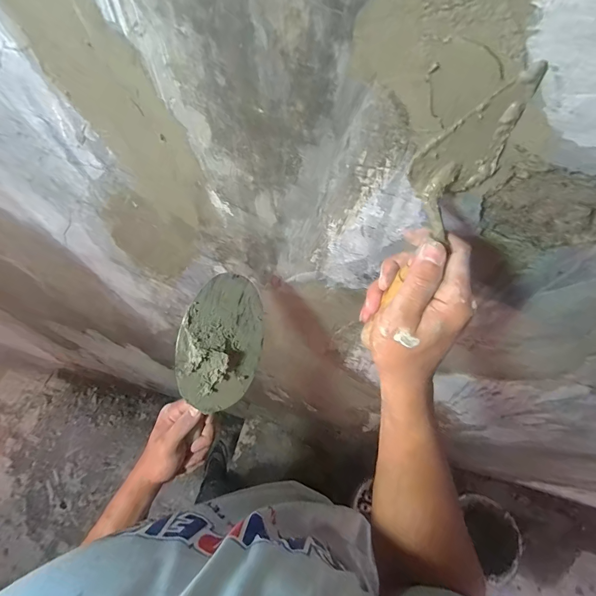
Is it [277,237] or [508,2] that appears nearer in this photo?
[508,2]

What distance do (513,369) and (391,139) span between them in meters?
0.487

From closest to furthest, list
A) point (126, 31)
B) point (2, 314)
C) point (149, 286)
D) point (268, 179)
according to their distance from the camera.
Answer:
point (126, 31)
point (268, 179)
point (149, 286)
point (2, 314)

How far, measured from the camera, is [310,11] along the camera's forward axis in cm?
19.5

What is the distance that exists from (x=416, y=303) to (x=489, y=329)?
285 millimetres

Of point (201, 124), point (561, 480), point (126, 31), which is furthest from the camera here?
point (561, 480)

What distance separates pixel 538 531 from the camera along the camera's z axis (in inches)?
47.58

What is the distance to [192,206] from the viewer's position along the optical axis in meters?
0.408

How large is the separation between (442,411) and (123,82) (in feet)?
2.949

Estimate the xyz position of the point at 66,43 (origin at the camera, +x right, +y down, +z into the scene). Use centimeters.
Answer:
(-17.6, -19.3, 25.7)

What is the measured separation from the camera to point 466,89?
0.214 meters

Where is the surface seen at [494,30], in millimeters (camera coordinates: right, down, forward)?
(107, -146, 185)

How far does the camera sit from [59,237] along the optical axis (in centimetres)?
59.7

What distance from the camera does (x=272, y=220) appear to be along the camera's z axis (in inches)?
15.26

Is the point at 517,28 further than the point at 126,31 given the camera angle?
No

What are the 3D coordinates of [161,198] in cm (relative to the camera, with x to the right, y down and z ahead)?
(-16.9, -12.3, 41.8)

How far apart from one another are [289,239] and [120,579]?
0.339m

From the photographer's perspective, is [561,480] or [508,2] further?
[561,480]

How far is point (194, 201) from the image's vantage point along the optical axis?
1.307 feet

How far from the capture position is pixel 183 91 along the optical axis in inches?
10.52

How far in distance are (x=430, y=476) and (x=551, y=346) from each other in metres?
0.292

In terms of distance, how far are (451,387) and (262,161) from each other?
635 mm

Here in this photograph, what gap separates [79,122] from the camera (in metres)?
0.335
